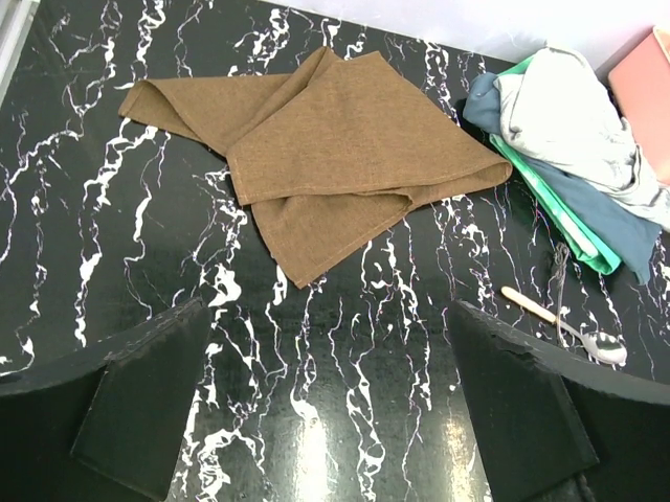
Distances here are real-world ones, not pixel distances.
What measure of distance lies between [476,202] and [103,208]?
431mm

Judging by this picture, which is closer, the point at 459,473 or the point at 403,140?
the point at 459,473

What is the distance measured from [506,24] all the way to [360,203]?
14.79 inches

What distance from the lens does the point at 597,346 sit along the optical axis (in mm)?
492

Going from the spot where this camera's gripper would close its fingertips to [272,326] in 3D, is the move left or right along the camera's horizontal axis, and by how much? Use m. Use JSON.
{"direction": "left", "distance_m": 0.060}

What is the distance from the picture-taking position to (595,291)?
20.75 inches

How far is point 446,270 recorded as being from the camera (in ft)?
1.57

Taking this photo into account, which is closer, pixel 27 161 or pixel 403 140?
pixel 27 161

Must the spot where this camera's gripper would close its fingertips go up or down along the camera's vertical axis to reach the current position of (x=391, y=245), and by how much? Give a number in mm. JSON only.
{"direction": "up", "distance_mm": 30}

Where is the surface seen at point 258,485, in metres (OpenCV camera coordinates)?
(-0.067, 0.198, 0.347)

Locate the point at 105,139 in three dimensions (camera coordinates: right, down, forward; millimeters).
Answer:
(-241, -120, 422)

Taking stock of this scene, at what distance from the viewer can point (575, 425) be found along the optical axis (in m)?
0.07

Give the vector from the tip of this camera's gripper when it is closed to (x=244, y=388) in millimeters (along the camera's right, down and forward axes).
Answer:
(-82, 103, 223)

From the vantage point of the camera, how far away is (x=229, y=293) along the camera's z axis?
1.311ft

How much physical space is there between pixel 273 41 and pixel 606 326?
0.57 meters

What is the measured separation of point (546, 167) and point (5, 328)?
0.60m

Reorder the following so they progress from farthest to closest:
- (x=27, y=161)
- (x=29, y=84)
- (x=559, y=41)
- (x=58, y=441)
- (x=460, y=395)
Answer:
(x=559, y=41), (x=29, y=84), (x=27, y=161), (x=460, y=395), (x=58, y=441)

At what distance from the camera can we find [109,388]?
79 millimetres

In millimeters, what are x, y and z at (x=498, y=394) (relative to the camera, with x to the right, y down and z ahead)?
(38, 33, 96)

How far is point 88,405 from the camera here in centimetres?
7.3

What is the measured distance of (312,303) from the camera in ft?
1.37

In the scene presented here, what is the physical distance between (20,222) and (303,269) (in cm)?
26.6

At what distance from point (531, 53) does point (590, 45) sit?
0.287 ft

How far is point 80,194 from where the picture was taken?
394 millimetres

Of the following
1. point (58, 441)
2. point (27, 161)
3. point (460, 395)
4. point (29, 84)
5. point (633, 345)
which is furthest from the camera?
point (633, 345)

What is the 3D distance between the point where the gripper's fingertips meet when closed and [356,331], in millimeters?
279

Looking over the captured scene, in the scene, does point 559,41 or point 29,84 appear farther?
point 559,41
